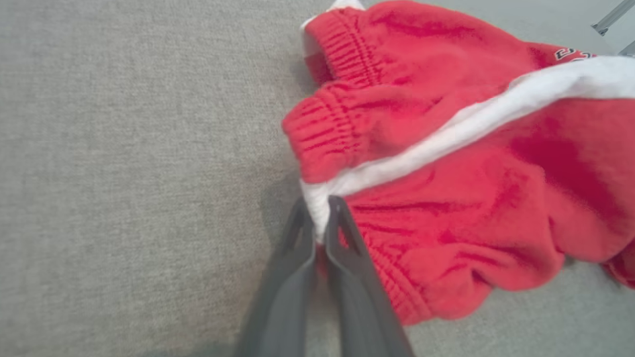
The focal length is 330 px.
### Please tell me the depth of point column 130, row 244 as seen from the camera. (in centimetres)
roughly 11 cm

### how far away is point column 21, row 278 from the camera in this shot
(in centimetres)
roughly 9 cm

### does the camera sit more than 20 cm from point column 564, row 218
no

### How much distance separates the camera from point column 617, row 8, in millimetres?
roughly 935 mm

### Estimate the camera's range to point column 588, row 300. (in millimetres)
roughly 175 mm

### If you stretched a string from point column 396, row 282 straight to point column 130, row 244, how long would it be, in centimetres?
roughly 9 cm

